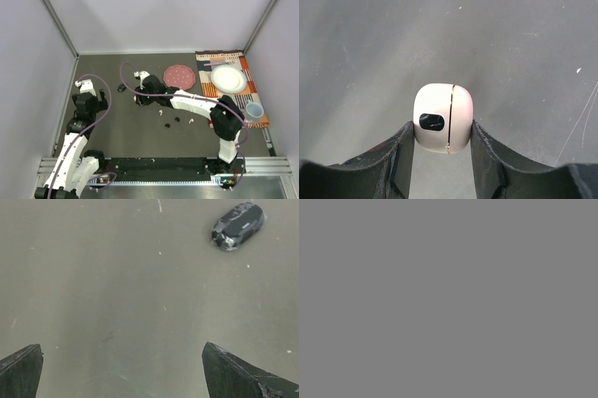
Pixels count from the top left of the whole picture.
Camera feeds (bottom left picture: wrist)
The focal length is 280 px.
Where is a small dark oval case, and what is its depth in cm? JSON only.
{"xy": [238, 224], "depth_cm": 31.5}
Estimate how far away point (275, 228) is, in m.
0.338
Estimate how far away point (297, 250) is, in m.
0.331
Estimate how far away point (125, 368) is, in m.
0.311
